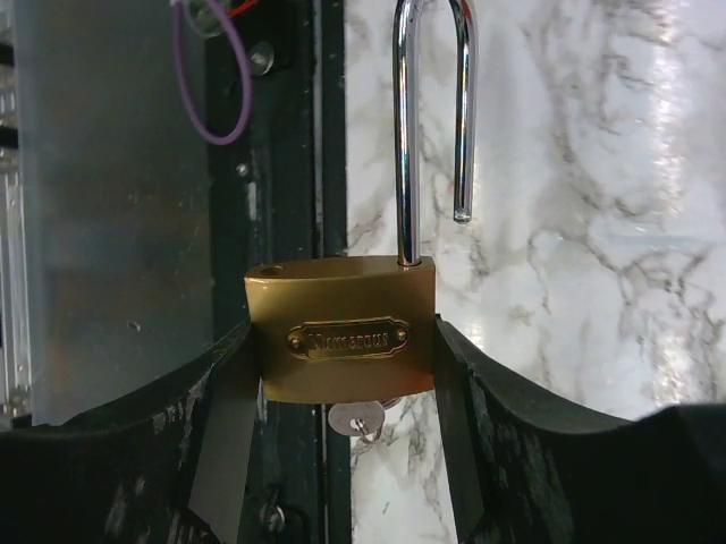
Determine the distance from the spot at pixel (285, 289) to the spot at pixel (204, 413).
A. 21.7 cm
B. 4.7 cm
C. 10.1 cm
B
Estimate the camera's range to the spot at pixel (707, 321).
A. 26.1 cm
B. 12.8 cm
A
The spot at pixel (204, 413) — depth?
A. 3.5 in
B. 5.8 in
A
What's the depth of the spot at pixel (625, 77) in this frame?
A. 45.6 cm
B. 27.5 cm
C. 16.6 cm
B
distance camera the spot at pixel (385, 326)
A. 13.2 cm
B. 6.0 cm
A
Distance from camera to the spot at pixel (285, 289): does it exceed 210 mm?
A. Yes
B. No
B
